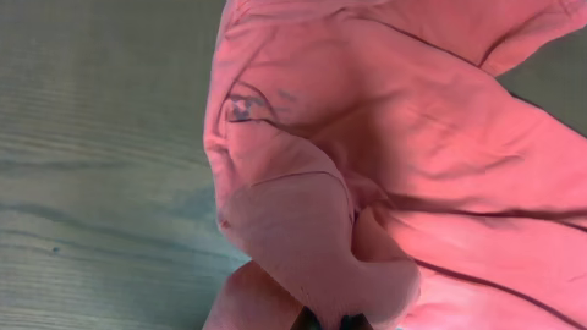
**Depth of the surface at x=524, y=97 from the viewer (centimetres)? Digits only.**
35.9

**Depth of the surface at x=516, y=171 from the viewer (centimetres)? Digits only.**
35.5

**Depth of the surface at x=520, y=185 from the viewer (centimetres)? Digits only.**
35.4

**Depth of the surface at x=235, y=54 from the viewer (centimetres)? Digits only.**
37.2

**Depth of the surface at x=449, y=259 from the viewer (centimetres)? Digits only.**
35.2

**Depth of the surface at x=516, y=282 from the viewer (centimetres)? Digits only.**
34.7

